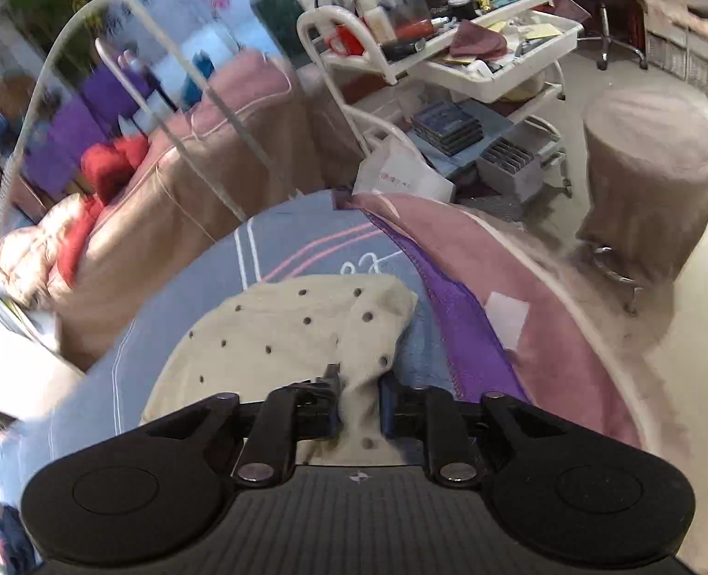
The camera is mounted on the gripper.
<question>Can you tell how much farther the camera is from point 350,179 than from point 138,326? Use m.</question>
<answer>0.815 meters</answer>
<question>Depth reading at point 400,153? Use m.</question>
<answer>0.606 meters</answer>
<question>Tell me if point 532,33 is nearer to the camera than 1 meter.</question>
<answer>yep</answer>
